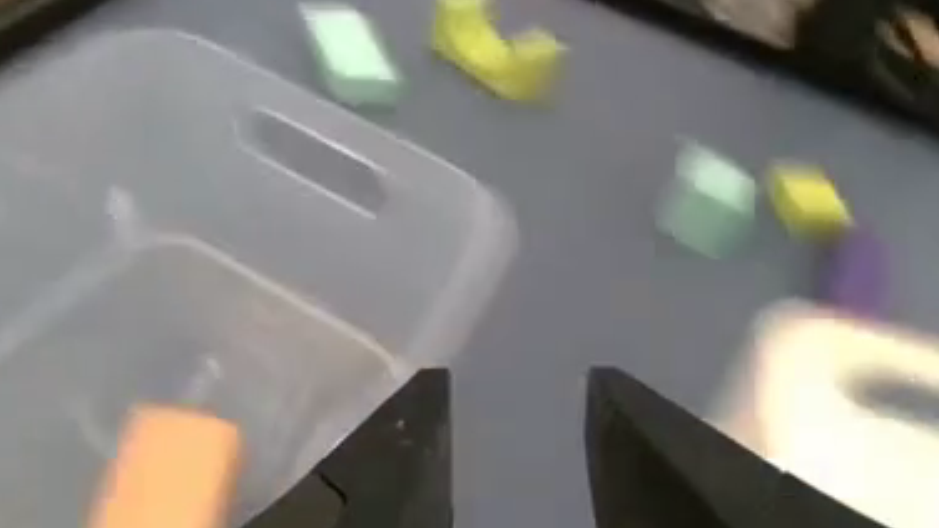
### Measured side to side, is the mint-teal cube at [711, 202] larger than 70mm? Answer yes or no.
no

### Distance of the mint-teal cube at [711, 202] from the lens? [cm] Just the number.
35.6

